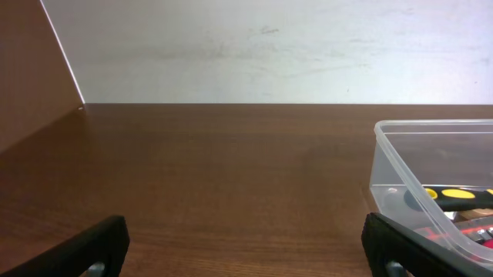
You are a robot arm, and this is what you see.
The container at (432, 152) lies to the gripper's right.
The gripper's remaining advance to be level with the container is 204 mm.
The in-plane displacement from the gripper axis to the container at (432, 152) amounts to 235 mm to the right and 82 mm down.
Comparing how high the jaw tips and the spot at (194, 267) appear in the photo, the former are higher.
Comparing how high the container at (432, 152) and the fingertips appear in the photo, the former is higher.
